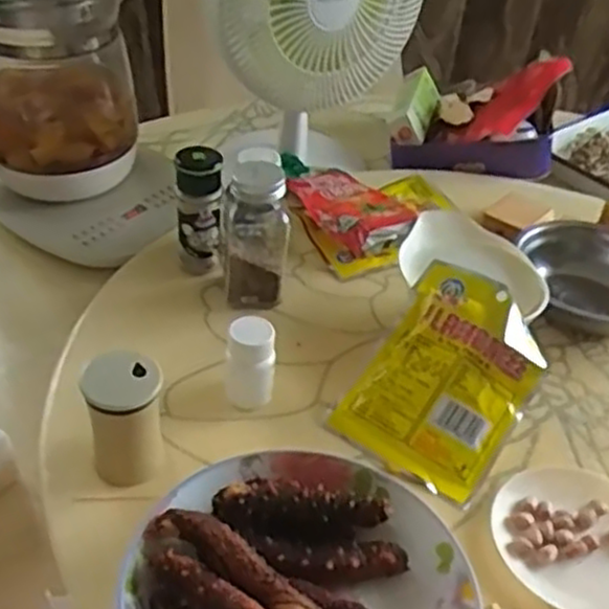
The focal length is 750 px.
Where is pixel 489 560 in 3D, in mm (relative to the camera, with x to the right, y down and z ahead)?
(114, 159, 464)

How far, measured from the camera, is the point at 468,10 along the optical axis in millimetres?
1556

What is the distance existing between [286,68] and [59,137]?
221 millimetres

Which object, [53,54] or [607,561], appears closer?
[607,561]

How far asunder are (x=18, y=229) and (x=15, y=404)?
0.225m

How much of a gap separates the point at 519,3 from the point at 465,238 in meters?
1.085

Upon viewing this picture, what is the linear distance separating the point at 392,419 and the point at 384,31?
0.394 meters

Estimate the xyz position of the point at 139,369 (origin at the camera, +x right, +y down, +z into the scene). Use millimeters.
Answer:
(-103, 41, 459)

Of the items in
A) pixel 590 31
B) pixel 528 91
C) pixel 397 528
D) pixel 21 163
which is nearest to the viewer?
pixel 397 528

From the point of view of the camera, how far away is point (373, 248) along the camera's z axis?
2.259 ft

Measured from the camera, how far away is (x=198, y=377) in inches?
22.39

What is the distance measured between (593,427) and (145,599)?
13.74 inches

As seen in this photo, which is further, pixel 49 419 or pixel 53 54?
pixel 53 54

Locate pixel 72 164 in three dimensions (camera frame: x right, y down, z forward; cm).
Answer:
(-21.6, -13.0, 69.6)

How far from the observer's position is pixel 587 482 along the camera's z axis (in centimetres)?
51.2

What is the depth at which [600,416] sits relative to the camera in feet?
1.874

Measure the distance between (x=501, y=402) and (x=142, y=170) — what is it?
46.2cm

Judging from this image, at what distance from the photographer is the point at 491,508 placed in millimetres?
494

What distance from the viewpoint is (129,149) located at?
29.07 inches

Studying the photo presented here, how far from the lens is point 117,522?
458 millimetres

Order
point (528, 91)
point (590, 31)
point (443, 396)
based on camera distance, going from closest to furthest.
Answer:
point (443, 396), point (528, 91), point (590, 31)

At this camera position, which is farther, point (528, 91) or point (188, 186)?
point (528, 91)

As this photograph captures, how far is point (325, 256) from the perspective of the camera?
0.689 meters
